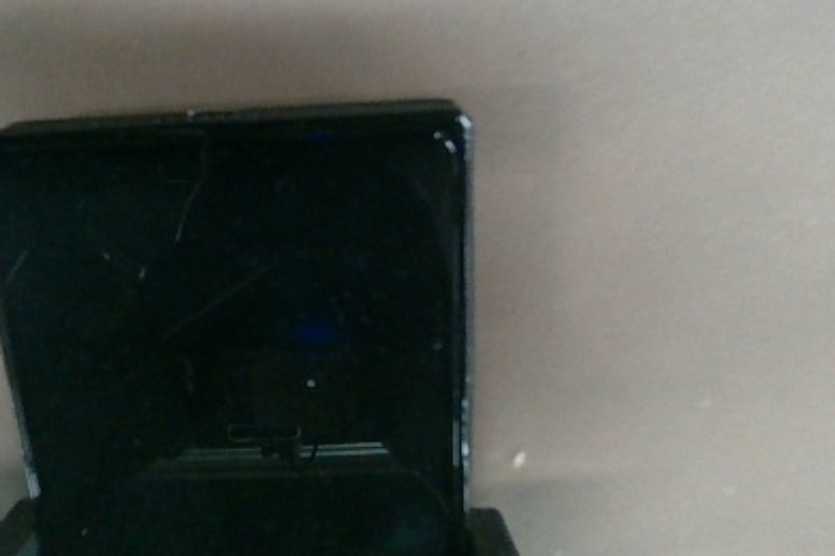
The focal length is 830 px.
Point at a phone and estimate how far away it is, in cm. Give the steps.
Location: (232, 290)
Endpoints: (21, 431), (470, 421)
Apparent size = √((470 - 21)² + (431 - 421)²) = 449 px
True size ≈ 6.8 cm
Distance from the camera = focal length × true size / apparent size = 830 × 6.8 / 449 = 12.6 cm
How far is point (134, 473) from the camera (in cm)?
12.8
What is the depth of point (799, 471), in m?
0.153
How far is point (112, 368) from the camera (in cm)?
12.3
